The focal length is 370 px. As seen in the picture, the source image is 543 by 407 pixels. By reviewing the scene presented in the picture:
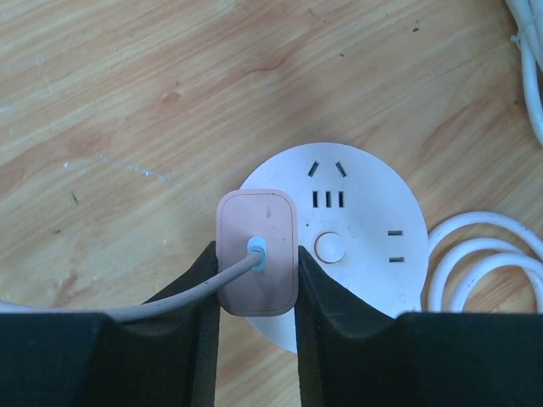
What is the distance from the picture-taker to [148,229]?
0.607 ft

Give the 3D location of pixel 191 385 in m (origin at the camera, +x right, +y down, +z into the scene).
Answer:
(-0.015, 0.034, 0.067)

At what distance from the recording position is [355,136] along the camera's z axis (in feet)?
0.698

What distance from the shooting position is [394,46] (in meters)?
0.225

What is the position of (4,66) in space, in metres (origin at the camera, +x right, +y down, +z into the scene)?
(-0.135, -0.069, 0.180)

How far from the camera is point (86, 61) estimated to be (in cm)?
18.8

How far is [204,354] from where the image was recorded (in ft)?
0.261

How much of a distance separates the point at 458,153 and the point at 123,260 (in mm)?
202

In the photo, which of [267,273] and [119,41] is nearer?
[267,273]

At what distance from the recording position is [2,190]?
0.174 metres

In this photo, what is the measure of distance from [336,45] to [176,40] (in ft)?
0.303

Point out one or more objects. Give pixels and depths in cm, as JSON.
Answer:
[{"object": "pink plug", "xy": [257, 252], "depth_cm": 11.6}, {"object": "round white socket", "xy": [359, 254], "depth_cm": 17.4}]

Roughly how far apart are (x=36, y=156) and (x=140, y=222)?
61mm

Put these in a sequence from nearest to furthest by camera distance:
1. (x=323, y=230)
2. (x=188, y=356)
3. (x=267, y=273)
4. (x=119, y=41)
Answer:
1. (x=188, y=356)
2. (x=267, y=273)
3. (x=323, y=230)
4. (x=119, y=41)

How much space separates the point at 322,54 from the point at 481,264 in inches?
6.00

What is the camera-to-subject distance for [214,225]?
191 mm

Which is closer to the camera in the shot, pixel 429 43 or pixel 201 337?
pixel 201 337

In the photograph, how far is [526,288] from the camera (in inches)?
8.78
